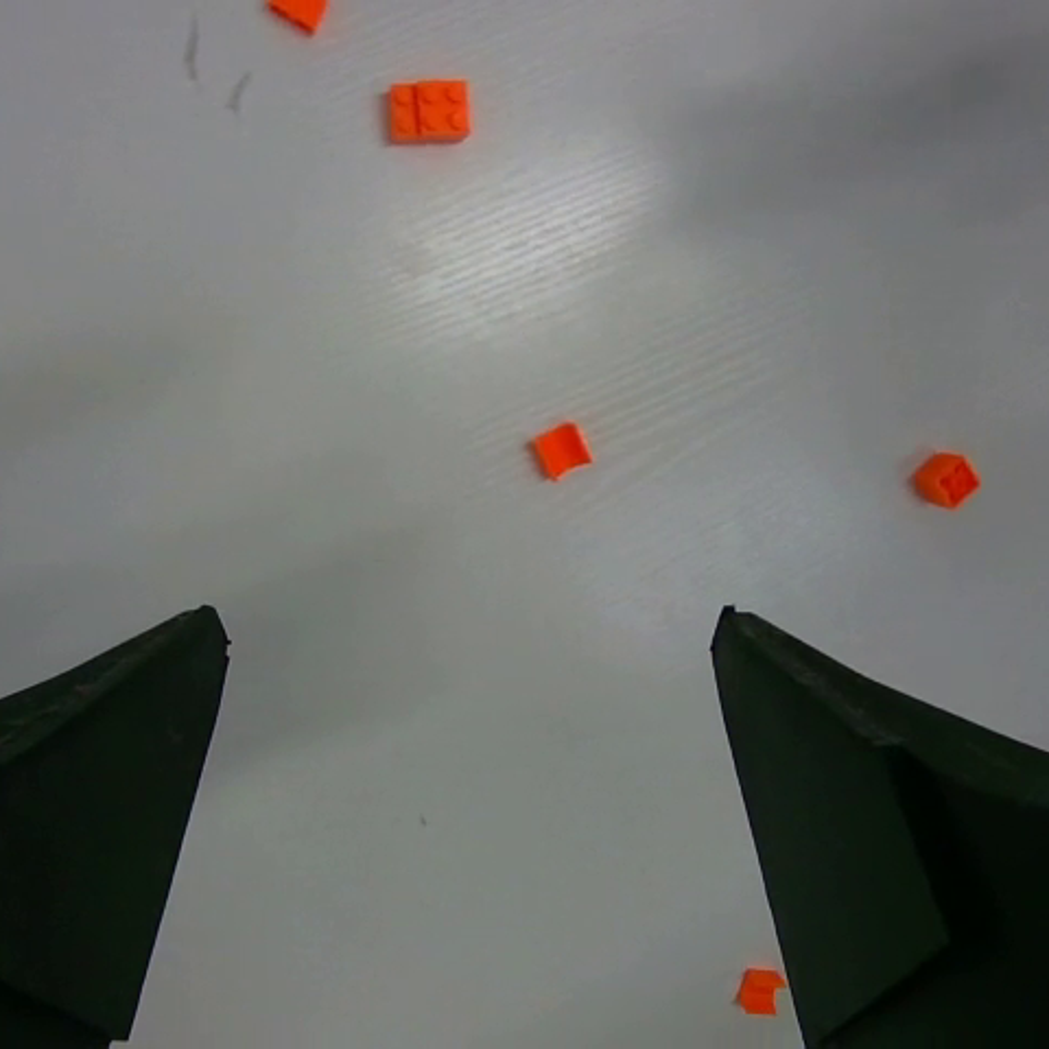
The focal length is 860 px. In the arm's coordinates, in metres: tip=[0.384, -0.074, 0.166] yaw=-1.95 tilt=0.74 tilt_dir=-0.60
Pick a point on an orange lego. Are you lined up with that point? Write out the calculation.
Orange lego: at (945, 479)
Spot straight below the gripper: (394, 514)
Error right in the image ≈ 0.217 m
Error up in the image ≈ 0.007 m
Image right, in the arm's axes = (cos(yaw), sin(yaw)) = (cos(-1.95), sin(-1.95)) = (-0.370, -0.929)
Image up, in the arm's axes = (-sin(yaw), cos(yaw)) = (0.929, -0.370)
Move = error right × image right + error up × image up = 0.217 × (-0.370, -0.929) + 0.007 × (0.929, -0.370) = (-0.074, -0.204) m
Goal = tip + move = (0.384, -0.074) + (-0.074, -0.204) = (0.310, -0.278) m
Length of the move = √((-0.074)² + (-0.204)²) = 0.217 m
Lined up (within 0.02 m)? 0.217 ≥ 0.02, so no
